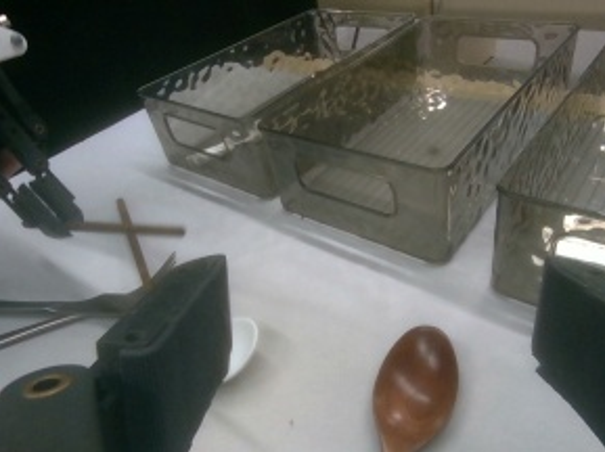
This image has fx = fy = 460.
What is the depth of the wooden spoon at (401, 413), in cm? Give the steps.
Real size ≈ 3.7 cm
Edge pixels: (373, 413), (451, 413)
Size in pixels = 451 - 373 = 78 px
Depth = focal length × real size / size in pixels = 460 × 3.7 / 78 = 21.8 cm
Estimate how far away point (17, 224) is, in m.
0.423
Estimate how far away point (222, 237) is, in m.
0.365
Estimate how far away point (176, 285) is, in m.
0.081
